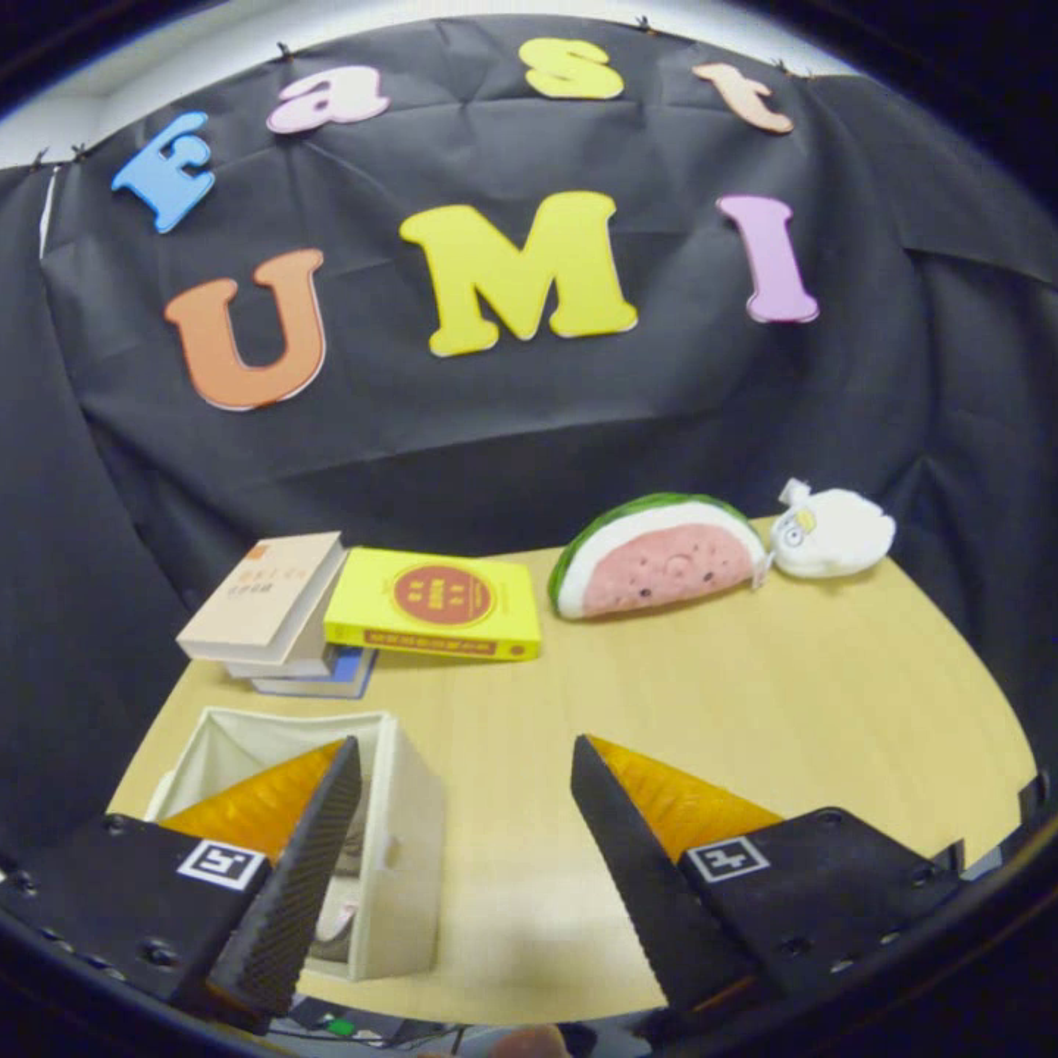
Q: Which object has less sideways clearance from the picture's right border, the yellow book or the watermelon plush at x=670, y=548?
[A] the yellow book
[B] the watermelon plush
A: [B]
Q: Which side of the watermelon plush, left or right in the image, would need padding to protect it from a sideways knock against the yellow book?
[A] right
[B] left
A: [B]
